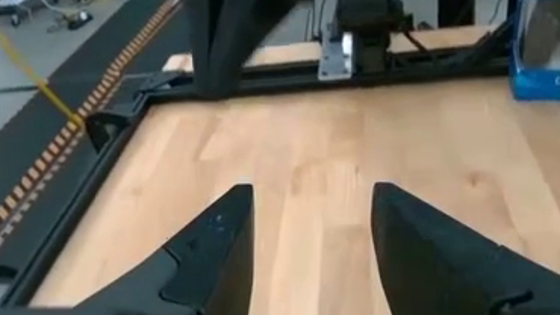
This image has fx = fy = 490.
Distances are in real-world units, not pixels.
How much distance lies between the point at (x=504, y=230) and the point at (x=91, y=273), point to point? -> 1.4 ft
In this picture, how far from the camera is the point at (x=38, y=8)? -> 13.9 ft
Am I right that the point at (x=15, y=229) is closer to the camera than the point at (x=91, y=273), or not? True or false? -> false
